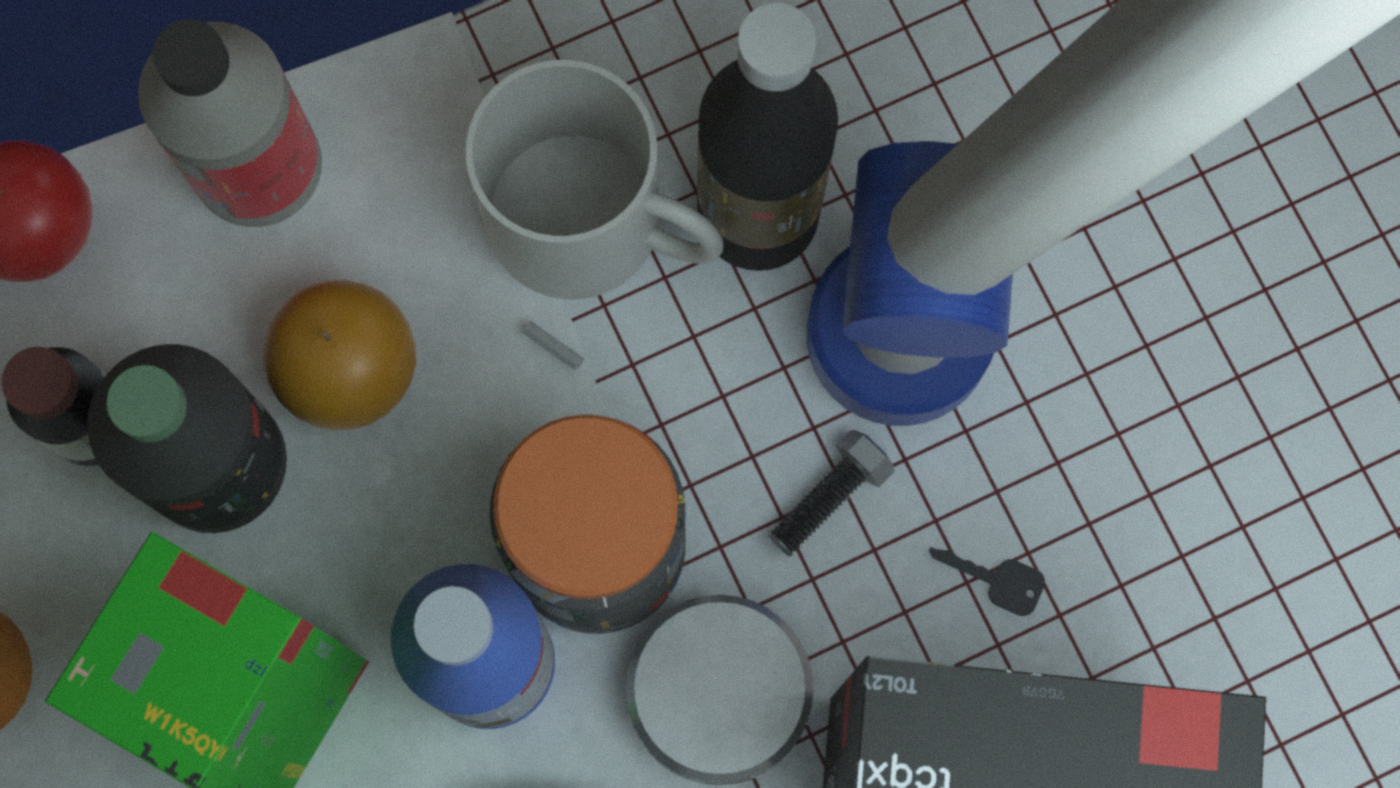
From where this photo was taken, how far away is the spot at <719, 583>? Round it. -> about 105 cm
Tell me how far into the scene the mug at <574, 181> sits, measured from the camera. Round it. -> about 108 cm
depth from camera for the key at <1001, 581>
Round it. -> about 104 cm
The bottle at <473, 646> is less than 37 cm from camera, true? Write 1 for yes and 0 for no. -> 0
The spot at <722, 51> — depth? Round it. -> about 110 cm
Is the distance from the camera to the spot at <935, 689> greater than the distance to the spot at <341, 483>? Write 1 for yes and 0 for no. -> 0
Depth comparison between the spot at <782, 240> and the spot at <1017, 722>: which is farther? -> the spot at <782, 240>
